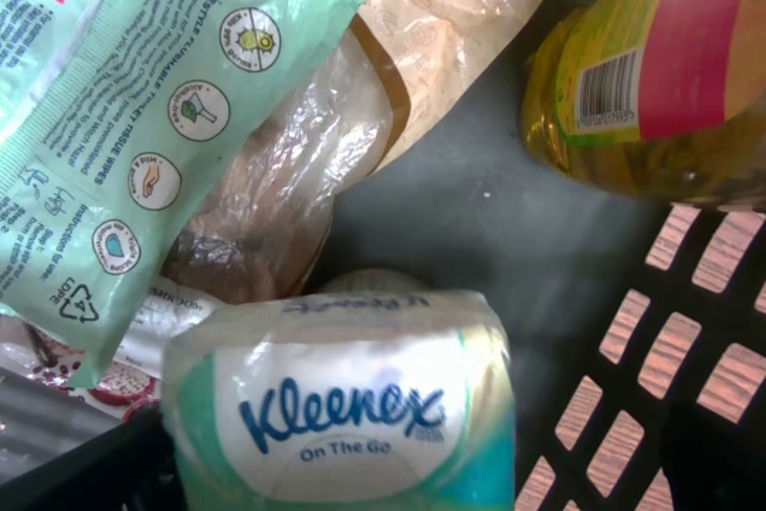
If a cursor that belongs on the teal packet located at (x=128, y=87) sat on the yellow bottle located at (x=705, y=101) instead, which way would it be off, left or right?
Right
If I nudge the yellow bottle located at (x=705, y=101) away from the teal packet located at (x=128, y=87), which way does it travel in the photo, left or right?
Right
